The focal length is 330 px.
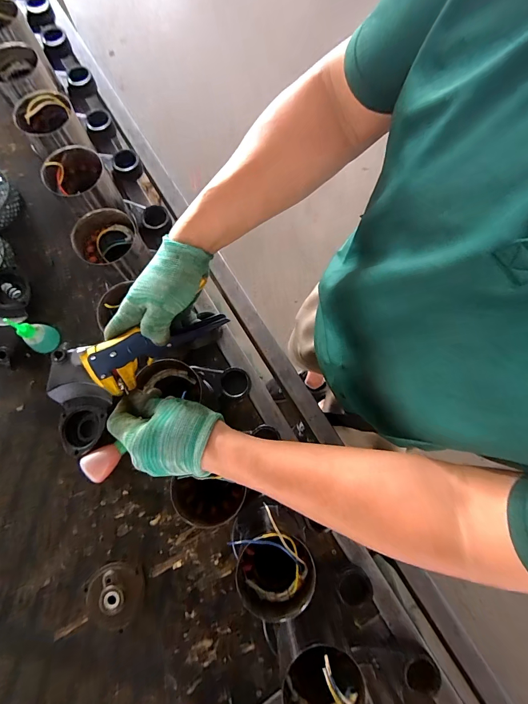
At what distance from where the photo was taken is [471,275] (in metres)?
0.217

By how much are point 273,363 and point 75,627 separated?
51.6cm

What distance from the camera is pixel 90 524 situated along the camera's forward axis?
0.544 metres

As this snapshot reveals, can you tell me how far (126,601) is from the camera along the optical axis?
510mm

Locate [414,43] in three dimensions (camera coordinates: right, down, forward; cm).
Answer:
(11.6, -23.8, 25.6)

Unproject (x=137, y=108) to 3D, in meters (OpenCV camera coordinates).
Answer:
(-0.651, -1.254, 1.707)

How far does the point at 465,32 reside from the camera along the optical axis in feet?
0.663

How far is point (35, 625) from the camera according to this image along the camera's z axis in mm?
513

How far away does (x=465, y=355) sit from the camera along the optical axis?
249 millimetres

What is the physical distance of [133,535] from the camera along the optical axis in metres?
0.541

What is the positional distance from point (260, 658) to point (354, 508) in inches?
15.95

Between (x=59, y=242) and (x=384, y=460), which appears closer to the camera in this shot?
(x=384, y=460)

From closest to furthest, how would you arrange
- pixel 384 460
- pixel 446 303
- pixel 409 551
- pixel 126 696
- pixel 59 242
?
pixel 446 303 → pixel 409 551 → pixel 384 460 → pixel 126 696 → pixel 59 242

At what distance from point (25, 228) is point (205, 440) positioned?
2.059 feet

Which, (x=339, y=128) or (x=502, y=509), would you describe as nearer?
(x=502, y=509)

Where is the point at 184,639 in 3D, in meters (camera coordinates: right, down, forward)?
(-0.122, 0.441, 0.510)

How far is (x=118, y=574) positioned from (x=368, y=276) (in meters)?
0.574

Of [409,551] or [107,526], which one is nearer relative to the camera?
[409,551]

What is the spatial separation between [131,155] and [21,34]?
0.808 ft

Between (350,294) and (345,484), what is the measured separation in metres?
0.191

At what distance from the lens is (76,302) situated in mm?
651

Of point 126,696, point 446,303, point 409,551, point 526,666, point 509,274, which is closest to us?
point 509,274

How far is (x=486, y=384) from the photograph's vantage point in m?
0.237
